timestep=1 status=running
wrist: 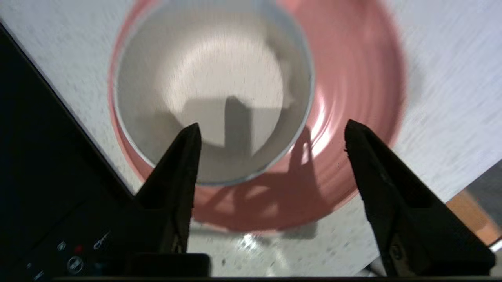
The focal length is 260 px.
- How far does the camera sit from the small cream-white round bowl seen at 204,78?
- 19.6 centimeters
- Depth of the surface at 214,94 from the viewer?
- 19.6 centimeters
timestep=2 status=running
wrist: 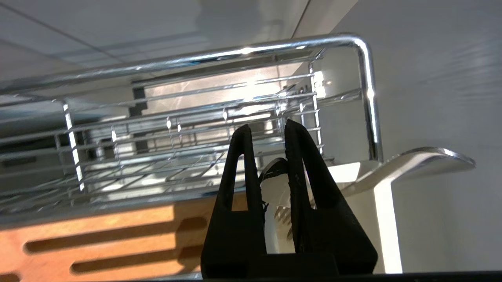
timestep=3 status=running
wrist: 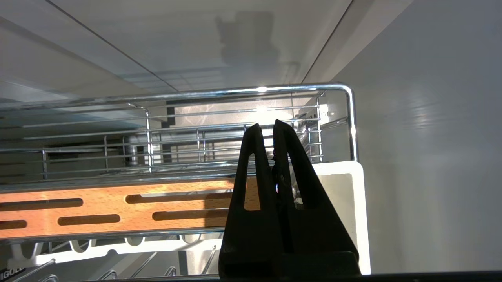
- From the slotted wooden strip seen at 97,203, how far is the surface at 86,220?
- 2.2 centimeters
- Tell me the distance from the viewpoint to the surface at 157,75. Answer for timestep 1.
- 18.8 centimeters
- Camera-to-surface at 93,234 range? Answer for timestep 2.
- 15.6 centimeters
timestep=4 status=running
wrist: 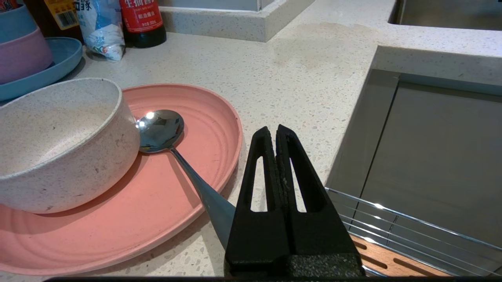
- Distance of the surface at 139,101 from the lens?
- 28.6 centimeters
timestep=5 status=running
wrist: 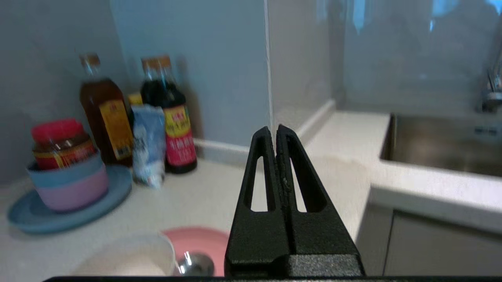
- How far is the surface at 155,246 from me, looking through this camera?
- 31.6 centimeters
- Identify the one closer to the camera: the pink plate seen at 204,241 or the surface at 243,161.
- the pink plate seen at 204,241
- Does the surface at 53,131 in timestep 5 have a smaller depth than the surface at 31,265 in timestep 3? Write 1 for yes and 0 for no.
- 0
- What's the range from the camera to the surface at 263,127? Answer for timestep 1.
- 19.2 centimeters
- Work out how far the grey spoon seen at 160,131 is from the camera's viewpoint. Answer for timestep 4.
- 25.1 centimeters
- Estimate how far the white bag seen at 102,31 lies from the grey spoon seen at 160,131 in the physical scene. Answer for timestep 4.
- 27.3 centimeters
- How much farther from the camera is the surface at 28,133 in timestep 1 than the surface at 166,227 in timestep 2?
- 5.9 centimeters
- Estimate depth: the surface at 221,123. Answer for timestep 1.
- 19.6 centimeters
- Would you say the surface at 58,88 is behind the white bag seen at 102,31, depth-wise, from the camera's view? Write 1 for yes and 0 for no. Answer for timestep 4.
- 0
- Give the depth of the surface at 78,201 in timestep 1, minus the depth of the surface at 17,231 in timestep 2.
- 4.8 centimeters
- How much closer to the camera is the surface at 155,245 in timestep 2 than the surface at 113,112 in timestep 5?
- 41.3 centimeters
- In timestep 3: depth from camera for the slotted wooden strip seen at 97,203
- 24.6 centimeters
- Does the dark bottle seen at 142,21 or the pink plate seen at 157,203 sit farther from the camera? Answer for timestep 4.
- the dark bottle
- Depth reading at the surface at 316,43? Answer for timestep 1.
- 19.2 centimeters
